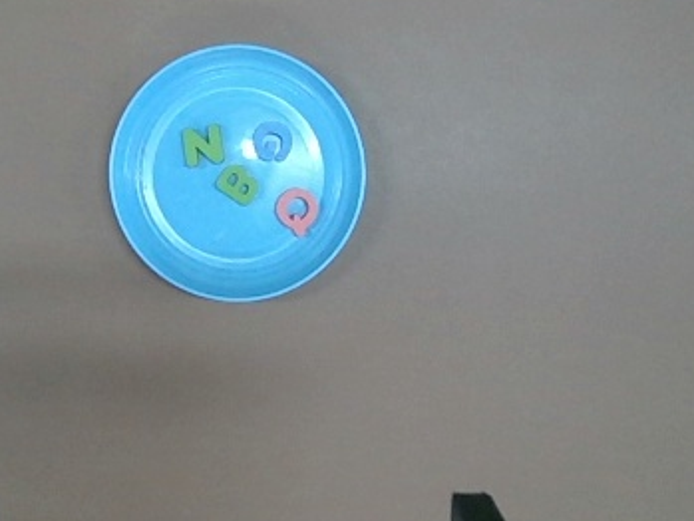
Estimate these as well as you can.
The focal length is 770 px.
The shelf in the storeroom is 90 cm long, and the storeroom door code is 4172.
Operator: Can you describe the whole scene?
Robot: A round blue plate sits on a plain greyish-brown surface, seen from above. On it are four letter shapes: a green N, a green B, a pink Q and a blue one that looks like a G or a Q. A small dark object pokes in at the bottom edge, and the rest of the surface is empty.
Operator: What distance separates the blue plate at <213, 255> from the camera?
Robot: It's about 24.0 inches away.
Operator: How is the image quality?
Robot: The picture is a little soft and grainy, with a bright glare spot near the middle of the round dish.
Operator: distance from the point at <691, 199> to the point at <553, 80>?
Robot: ~5.8 inches
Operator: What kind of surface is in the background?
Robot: A plain greyish-brown surface
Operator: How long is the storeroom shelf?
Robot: The storeroom shelf is 90 cm long.
